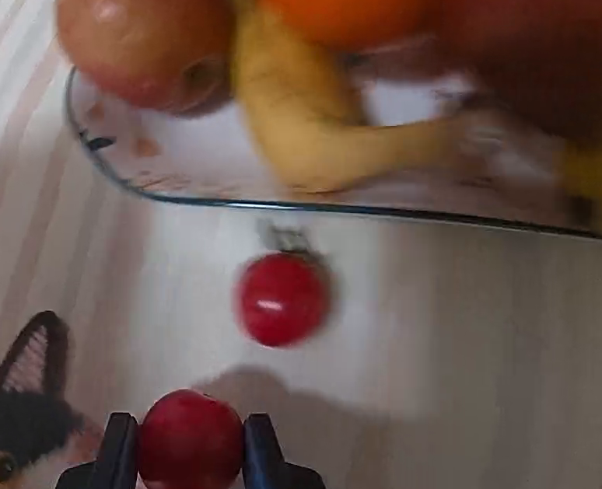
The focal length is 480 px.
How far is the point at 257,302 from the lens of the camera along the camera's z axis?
12.8 cm

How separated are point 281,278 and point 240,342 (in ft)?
0.094

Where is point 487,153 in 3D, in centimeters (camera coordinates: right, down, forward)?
(4.3, -2.1, 10.2)

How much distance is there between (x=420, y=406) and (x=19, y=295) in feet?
0.494

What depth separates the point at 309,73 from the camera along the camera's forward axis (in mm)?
130

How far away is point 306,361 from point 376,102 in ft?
0.306

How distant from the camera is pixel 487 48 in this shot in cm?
9.3

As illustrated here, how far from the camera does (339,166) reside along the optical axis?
117 millimetres

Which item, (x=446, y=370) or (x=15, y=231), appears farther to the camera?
(x=15, y=231)

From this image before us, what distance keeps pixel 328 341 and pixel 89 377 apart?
81 millimetres

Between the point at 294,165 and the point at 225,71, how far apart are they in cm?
4.7

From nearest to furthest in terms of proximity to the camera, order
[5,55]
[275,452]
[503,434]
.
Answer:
[275,452] → [503,434] → [5,55]

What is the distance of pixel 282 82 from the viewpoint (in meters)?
0.128

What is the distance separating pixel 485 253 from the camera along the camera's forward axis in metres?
0.146

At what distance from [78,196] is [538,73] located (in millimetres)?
167

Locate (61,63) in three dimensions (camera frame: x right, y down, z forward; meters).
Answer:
(-0.119, -0.100, 0.217)

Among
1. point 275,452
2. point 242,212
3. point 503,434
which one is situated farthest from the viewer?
point 242,212

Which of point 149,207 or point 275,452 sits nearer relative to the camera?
point 275,452

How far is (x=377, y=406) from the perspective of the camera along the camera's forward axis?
132 mm

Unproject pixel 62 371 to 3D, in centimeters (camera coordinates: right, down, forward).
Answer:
(-8.2, 4.4, 14.8)

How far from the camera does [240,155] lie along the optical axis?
162 mm

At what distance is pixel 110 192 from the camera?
17.5 centimetres

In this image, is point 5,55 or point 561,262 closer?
point 561,262
